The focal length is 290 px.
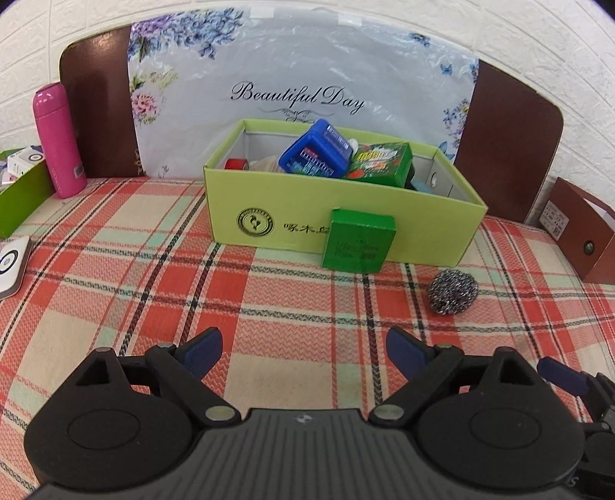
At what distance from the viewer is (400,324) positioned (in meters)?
0.245

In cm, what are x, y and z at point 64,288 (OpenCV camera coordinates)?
(-25.0, 2.9, 22.1)

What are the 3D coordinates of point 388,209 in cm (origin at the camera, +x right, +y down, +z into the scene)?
(7.7, -4.7, 25.1)

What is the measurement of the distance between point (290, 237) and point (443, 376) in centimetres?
22.4

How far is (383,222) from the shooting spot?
248 mm

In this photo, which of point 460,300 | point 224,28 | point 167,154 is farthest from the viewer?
point 167,154

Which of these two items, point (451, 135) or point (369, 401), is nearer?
point (369, 401)

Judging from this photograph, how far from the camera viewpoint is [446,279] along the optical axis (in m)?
0.244

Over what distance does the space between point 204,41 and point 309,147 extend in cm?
21.8

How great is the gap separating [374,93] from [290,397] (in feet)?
1.168

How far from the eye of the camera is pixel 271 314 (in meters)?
0.239

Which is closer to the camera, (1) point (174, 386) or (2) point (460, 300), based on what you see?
(1) point (174, 386)

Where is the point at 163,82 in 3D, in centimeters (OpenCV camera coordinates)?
(-19.0, -24.4, 30.0)

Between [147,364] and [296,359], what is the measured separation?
14.5cm

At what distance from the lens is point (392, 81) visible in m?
0.304

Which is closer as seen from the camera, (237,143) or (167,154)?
(237,143)

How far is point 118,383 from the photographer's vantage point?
67 millimetres

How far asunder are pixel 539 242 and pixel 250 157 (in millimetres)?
499

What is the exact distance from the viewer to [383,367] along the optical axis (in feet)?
0.693

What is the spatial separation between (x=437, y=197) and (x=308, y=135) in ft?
0.442

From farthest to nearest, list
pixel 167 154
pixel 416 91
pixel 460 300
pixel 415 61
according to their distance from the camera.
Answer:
pixel 167 154 > pixel 416 91 > pixel 415 61 > pixel 460 300

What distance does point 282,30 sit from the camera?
10.45 inches

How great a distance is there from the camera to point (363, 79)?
12.05 inches
